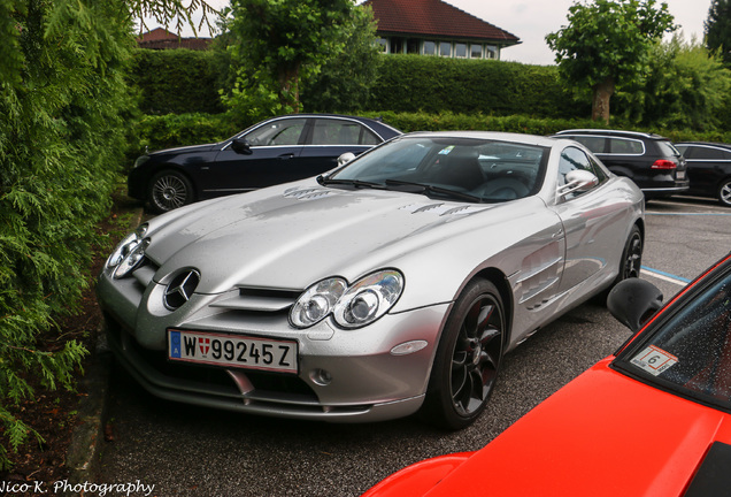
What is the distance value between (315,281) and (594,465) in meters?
1.53

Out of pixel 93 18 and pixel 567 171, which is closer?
pixel 93 18

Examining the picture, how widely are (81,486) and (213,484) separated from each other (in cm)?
49

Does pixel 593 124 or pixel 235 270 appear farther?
pixel 593 124

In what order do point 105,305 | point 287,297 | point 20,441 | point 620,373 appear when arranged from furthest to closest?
1. point 105,305
2. point 287,297
3. point 20,441
4. point 620,373

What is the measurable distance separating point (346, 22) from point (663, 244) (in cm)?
760

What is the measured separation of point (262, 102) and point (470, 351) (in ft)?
34.7

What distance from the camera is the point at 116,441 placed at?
284 centimetres

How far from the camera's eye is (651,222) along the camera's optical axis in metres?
10.5

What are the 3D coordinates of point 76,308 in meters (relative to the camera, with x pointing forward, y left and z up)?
(4.02, 1.82, -0.38)

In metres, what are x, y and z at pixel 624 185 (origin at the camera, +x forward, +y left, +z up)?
(5.12, -2.07, 0.50)

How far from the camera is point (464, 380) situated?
296cm

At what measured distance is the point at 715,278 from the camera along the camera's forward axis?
183 cm

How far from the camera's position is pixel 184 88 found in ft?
75.1

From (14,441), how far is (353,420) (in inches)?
48.7

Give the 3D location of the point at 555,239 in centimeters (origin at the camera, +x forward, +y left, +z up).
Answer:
(363, -108, 5)

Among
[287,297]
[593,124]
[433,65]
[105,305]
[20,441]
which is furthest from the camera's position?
[433,65]

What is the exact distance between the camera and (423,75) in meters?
26.4

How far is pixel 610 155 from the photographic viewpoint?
1255 cm

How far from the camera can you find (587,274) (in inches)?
164

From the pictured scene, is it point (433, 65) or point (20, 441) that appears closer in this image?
point (20, 441)

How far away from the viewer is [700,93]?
24672 millimetres

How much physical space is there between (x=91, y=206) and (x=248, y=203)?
1.94 metres
